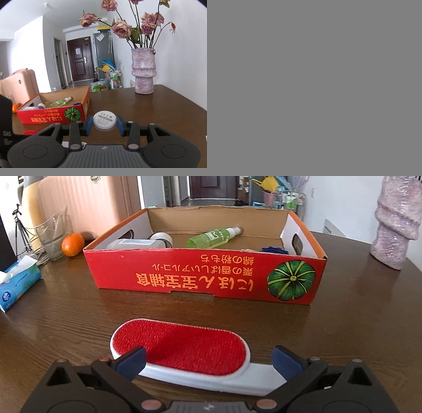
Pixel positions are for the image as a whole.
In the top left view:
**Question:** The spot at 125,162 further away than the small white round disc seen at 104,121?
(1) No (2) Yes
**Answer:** 1

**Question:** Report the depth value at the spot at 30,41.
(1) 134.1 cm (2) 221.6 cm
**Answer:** 2

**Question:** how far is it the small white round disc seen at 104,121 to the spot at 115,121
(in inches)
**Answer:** 0.6 in

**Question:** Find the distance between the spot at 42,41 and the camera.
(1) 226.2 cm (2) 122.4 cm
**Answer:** 1

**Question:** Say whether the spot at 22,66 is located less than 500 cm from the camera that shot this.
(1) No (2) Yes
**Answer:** 2

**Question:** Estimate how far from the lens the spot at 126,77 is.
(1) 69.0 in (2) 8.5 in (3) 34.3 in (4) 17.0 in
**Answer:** 1

